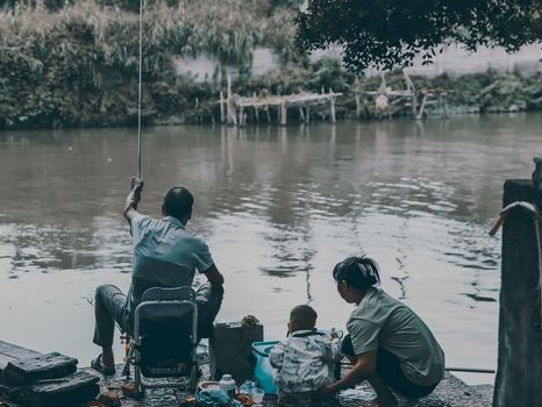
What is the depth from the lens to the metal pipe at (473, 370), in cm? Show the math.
Edges: (445, 369), (495, 371)
Real span parallel to the image plane ≈ 33.4 cm
Apparent span = √((495 - 445)² + (371 - 369)²) = 50 px
Focal length ≈ 950 px
Distance from the camera = focal length · real span / apparent span = 950 · 33.4 / 50 = 634.6 cm
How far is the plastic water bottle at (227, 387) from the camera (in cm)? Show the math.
Edges: (229, 374), (229, 396)
Real span parallel to the image plane ≈ 12.3 cm
Apparent span = 396 - 374 = 22 px
Distance from the camera = focal length · real span / apparent span = 950 · 12.3 / 22 = 531.1 cm
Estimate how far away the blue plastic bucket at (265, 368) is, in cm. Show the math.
Edges: (266, 341), (265, 394)
Real span parallel to the image plane ≈ 31.7 cm
Apparent span = √((266 - 265)² + (394 - 341)²) = 53 px
Distance from the camera = focal length · real span / apparent span = 950 · 31.7 / 53 = 568.2 cm
